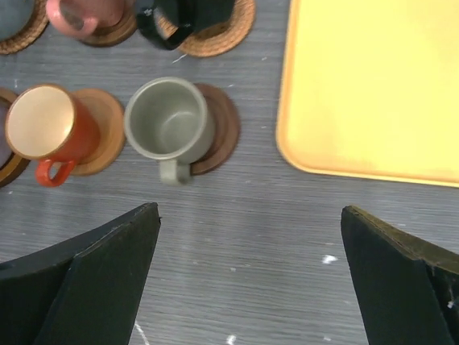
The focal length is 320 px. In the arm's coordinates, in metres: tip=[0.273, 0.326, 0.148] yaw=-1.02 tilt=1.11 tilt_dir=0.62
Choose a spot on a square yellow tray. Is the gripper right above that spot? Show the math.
Square yellow tray: pixel (398, 93)
Where the gripper would land: (271, 229)
Error right in the image ≈ 0.117 m
Error up in the image ≈ 0.120 m
Image right, in the arm's axes = (cos(yaw), sin(yaw)) = (cos(-1.02), sin(-1.02)) = (0.523, -0.852)
Image up, in the arm's axes = (-sin(yaw), cos(yaw)) = (0.852, 0.523)
Move = error right × image right + error up × image up = 0.117 × (0.523, -0.852) + 0.120 × (0.852, 0.523) = (0.163, -0.037) m
Goal = tip + move = (0.273, 0.326) + (0.163, -0.037) = (0.436, 0.289) m
Length of the move = √(0.163² + (-0.037)²) = 0.167 m
Lined up (within 0.02 m)? 0.167 ≥ 0.02, so no
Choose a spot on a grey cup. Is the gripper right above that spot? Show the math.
Grey cup: pixel (169, 123)
Where the gripper would land: (271, 229)
Error right in the image ≈ -0.096 m
Error up in the image ≈ 0.099 m
Image right, in the arm's axes = (cos(yaw), sin(yaw)) = (cos(-1.02), sin(-1.02)) = (0.523, -0.852)
Image up, in the arm's axes = (-sin(yaw), cos(yaw)) = (0.852, 0.523)
Move = error right × image right + error up × image up = -0.096 × (0.523, -0.852) + 0.099 × (0.852, 0.523) = (0.034, 0.134) m
Goal = tip + move = (0.273, 0.326) + (0.034, 0.134) = (0.307, 0.460) m
Length of the move = √(0.034² + 0.134²) = 0.138 m
Lined up (within 0.02 m)? 0.138 ≥ 0.02, so no
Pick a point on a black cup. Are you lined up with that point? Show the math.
Black cup: pixel (196, 4)
Where the gripper would land: (271, 229)
Error right in the image ≈ -0.054 m
Error up in the image ≈ 0.178 m
Image right, in the arm's axes = (cos(yaw), sin(yaw)) = (cos(-1.02), sin(-1.02)) = (0.523, -0.852)
Image up, in the arm's axes = (-sin(yaw), cos(yaw)) = (0.852, 0.523)
Move = error right × image right + error up × image up = -0.054 × (0.523, -0.852) + 0.178 × (0.852, 0.523) = (0.123, 0.139) m
Goal = tip + move = (0.273, 0.326) + (0.123, 0.139) = (0.396, 0.465) m
Length of the move = √(0.123² + 0.139²) = 0.186 m
Lined up (within 0.02 m)? 0.186 ≥ 0.02, so no
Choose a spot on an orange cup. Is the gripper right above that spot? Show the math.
Orange cup: pixel (51, 129)
Where the gripper would land: (271, 229)
Error right in the image ≈ -0.173 m
Error up in the image ≈ 0.076 m
Image right, in the arm's axes = (cos(yaw), sin(yaw)) = (cos(-1.02), sin(-1.02)) = (0.523, -0.852)
Image up, in the arm's axes = (-sin(yaw), cos(yaw)) = (0.852, 0.523)
Move = error right × image right + error up × image up = -0.173 × (0.523, -0.852) + 0.076 × (0.852, 0.523) = (-0.026, 0.187) m
Goal = tip + move = (0.273, 0.326) + (-0.026, 0.187) = (0.247, 0.513) m
Length of the move = √((-0.026)² + 0.187²) = 0.189 m
Lined up (within 0.02 m)? 0.189 ≥ 0.02, so no
